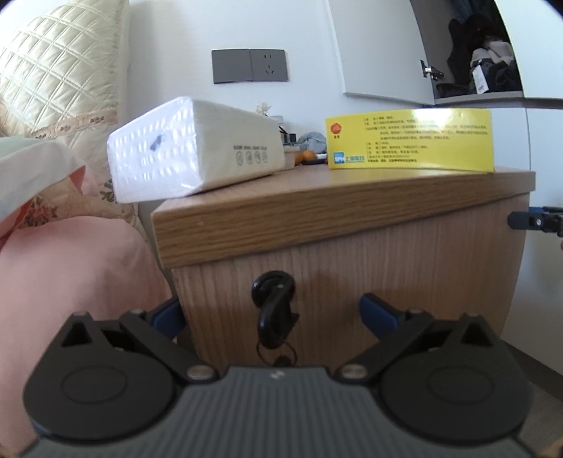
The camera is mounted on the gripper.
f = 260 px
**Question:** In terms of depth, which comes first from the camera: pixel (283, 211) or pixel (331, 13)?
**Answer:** Should be pixel (283, 211).

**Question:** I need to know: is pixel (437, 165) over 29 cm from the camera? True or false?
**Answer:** false

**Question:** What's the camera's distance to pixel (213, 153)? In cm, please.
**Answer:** Approximately 14.3 cm.

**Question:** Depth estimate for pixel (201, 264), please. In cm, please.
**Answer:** Estimated at 11.2 cm.

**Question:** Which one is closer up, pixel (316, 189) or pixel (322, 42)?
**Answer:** pixel (316, 189)

